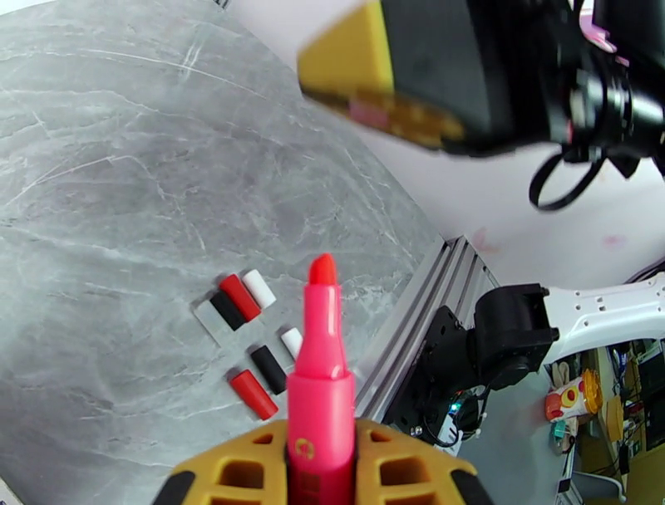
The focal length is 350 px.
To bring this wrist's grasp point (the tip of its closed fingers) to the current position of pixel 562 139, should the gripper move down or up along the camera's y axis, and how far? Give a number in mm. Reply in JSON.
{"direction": "up", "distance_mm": 87}

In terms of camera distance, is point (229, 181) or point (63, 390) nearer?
point (63, 390)

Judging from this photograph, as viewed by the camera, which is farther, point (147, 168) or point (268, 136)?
point (268, 136)

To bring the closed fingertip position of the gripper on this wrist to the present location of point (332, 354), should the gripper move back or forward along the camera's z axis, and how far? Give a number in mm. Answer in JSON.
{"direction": "back", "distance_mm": 25}

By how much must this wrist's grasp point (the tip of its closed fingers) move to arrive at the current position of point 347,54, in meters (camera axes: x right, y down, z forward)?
(0.005, -0.115, 0.006)

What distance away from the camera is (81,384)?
172 mm

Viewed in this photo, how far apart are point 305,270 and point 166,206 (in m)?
0.14

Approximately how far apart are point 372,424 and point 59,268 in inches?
9.28

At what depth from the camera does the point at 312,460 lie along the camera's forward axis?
0.198ft

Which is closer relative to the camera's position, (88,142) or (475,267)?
(88,142)

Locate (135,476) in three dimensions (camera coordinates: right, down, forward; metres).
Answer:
(-0.122, 0.137, 0.163)

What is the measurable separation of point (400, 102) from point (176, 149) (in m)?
0.28

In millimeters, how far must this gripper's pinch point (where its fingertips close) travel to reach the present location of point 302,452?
32

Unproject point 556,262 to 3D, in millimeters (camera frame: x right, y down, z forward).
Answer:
(446, 0, 558)

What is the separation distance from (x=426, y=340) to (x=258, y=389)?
0.749 ft

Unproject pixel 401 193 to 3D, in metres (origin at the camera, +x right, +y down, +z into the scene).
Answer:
(0.122, -0.110, 0.539)

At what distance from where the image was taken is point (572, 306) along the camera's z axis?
0.850 feet

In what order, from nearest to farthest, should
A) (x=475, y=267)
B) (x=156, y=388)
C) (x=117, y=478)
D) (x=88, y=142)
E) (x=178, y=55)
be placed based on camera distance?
1. (x=117, y=478)
2. (x=156, y=388)
3. (x=88, y=142)
4. (x=178, y=55)
5. (x=475, y=267)

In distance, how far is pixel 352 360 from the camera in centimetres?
31.8

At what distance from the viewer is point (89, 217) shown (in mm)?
226

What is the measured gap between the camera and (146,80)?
1.076 ft

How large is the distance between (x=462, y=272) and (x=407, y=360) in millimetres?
239

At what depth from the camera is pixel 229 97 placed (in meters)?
0.40

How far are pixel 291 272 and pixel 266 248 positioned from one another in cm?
3.2

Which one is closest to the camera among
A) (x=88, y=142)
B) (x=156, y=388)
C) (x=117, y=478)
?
(x=117, y=478)

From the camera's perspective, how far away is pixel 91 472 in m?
0.15

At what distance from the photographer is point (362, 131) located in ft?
1.85
